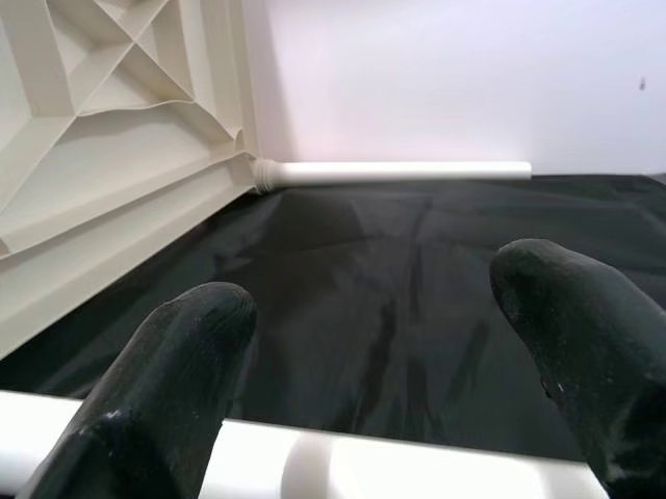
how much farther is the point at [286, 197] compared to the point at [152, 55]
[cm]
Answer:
17.6
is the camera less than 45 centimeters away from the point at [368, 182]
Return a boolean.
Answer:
false
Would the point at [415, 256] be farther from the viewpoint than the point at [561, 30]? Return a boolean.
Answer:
false
